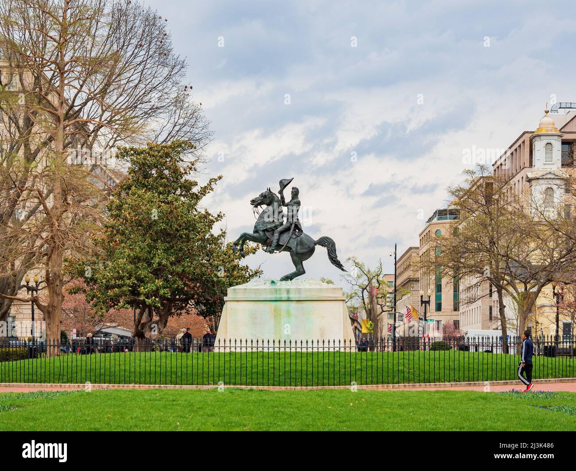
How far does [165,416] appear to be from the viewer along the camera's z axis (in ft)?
43.3

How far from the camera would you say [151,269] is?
35.0 m

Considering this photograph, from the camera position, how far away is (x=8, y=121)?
39625 millimetres

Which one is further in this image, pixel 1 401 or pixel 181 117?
pixel 181 117

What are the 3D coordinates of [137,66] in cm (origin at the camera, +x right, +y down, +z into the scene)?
(-689, -774, 3641)

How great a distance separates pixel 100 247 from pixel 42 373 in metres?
14.7

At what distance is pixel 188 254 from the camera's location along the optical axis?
35406 mm

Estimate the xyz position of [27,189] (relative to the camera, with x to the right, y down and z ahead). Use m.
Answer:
(-9.47, -1.66, 28.98)

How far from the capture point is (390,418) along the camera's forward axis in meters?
13.1

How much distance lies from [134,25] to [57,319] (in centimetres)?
1435

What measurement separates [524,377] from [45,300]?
47.0 m

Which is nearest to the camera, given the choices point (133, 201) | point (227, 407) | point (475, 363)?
point (227, 407)

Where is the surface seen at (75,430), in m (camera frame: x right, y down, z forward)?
(-3.14, 2.90, 11.82)

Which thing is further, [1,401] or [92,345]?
[92,345]

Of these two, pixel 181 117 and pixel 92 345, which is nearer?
pixel 92 345

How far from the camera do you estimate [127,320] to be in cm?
6819

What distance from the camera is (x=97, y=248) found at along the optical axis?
35719 mm

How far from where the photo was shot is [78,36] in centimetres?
3152

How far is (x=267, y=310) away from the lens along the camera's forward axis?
24.8 meters

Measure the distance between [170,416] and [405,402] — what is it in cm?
449

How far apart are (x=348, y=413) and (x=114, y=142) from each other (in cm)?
2496

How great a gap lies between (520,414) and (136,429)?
6327mm
